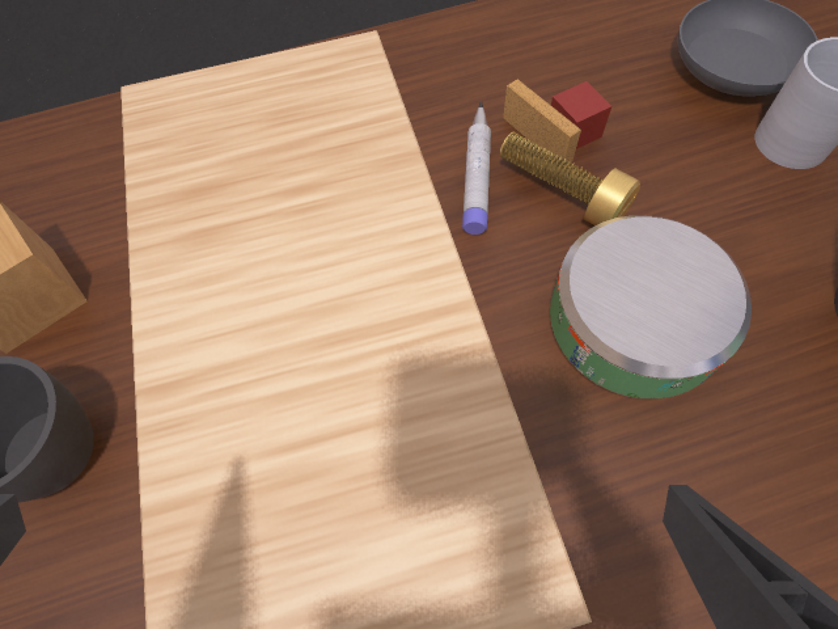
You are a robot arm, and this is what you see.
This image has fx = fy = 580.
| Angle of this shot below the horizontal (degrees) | 63 |
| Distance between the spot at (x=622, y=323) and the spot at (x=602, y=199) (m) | 0.075 |
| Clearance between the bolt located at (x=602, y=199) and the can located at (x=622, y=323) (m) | 0.006 |
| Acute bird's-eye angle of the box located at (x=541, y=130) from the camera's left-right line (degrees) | 53 |
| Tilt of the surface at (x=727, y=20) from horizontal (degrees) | 46 |
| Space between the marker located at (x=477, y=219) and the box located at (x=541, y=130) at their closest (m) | 0.011 |
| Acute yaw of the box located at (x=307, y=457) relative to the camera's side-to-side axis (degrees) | 75 |
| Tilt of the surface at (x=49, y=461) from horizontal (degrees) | 86 |
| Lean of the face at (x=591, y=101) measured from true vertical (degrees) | 90 |
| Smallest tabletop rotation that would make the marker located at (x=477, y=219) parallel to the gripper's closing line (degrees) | 84 |
